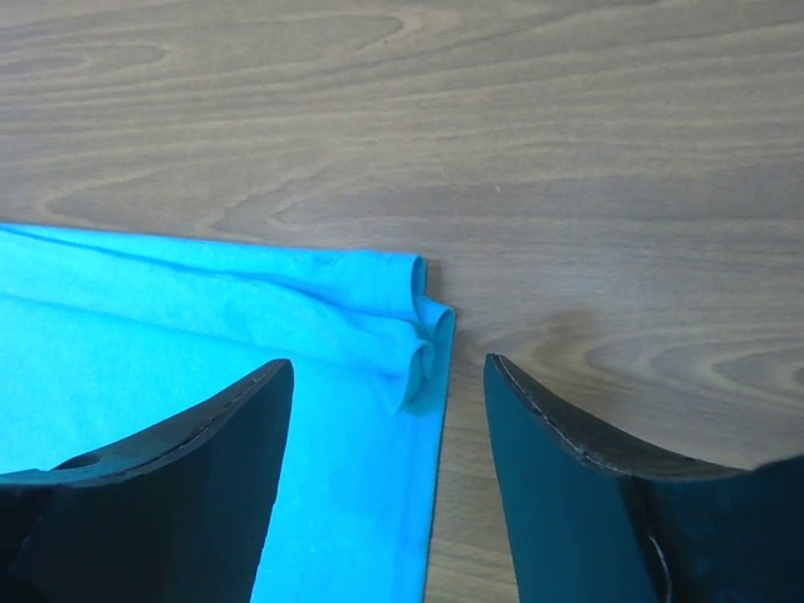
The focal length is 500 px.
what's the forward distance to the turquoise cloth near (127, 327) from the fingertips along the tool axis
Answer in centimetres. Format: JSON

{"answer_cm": 9.3}

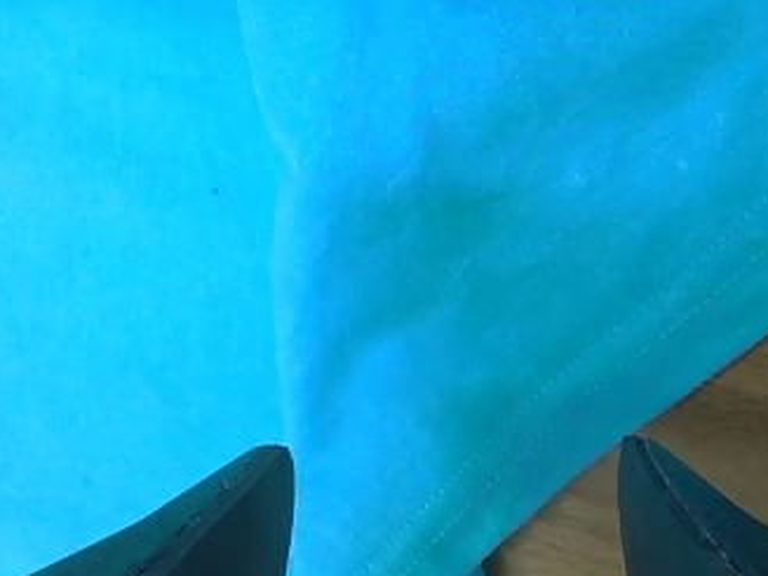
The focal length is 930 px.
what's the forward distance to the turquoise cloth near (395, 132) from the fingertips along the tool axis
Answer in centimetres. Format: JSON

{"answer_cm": 6.2}

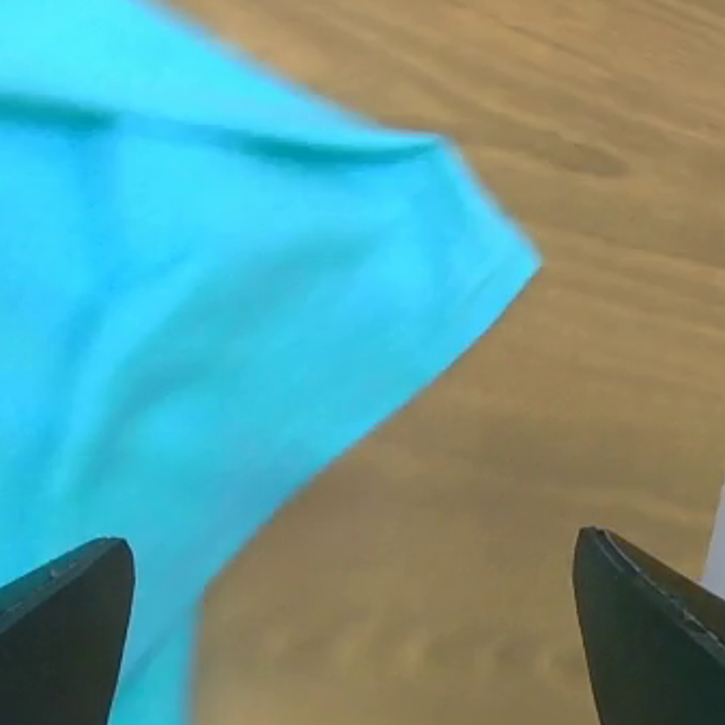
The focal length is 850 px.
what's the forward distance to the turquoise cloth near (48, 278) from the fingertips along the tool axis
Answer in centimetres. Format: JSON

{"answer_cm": 8.3}

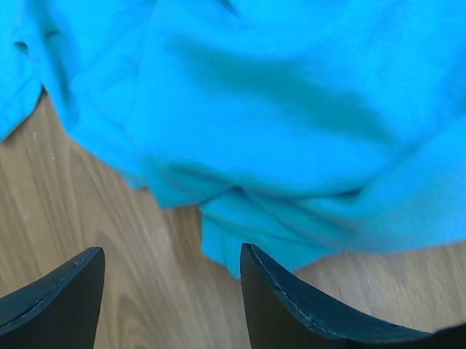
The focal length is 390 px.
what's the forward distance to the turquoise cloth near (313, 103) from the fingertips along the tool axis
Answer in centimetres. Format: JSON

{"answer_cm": 1.9}

